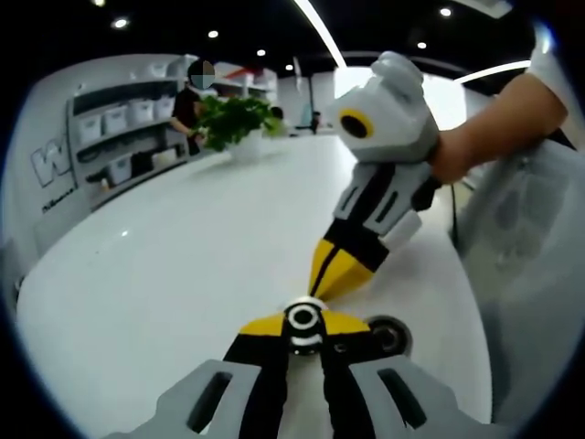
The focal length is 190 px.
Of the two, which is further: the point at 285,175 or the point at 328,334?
the point at 285,175

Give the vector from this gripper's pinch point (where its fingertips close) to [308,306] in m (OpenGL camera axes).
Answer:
(0.003, 0.000, -0.015)

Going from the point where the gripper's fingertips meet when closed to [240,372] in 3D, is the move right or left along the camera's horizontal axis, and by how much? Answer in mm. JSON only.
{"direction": "left", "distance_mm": 24}

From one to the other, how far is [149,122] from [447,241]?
2385mm

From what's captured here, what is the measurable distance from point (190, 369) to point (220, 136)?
0.74 metres

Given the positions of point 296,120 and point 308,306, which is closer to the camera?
point 308,306

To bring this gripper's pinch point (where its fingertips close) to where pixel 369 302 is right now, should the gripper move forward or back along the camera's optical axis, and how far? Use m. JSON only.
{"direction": "forward", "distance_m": 0.034}

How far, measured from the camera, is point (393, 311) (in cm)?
13.7

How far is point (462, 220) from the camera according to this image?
8.18 inches

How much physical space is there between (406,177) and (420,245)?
12.8 cm

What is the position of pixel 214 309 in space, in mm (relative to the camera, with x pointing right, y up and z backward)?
(-76, -76, -152)

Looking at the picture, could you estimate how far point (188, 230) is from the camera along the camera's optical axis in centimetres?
28.1

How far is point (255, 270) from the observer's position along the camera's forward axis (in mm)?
197

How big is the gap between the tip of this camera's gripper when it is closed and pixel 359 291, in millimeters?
68

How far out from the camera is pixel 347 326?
0.289ft

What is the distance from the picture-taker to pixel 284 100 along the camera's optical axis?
4.38m

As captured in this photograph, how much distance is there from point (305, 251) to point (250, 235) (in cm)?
8.4

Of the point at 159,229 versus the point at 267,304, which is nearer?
the point at 267,304

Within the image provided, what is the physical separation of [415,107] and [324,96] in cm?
534.9

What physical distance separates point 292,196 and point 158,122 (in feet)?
7.06

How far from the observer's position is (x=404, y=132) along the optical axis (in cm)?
10.2

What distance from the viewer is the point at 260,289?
0.17 m

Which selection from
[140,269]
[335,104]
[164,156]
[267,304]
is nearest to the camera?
[335,104]

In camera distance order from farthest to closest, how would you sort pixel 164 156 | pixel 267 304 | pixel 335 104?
pixel 164 156 > pixel 267 304 > pixel 335 104

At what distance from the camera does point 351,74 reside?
3.77 m

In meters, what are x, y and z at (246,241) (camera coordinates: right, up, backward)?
(-0.068, -0.022, -0.245)

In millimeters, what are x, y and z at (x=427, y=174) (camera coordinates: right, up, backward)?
(86, 34, -108)
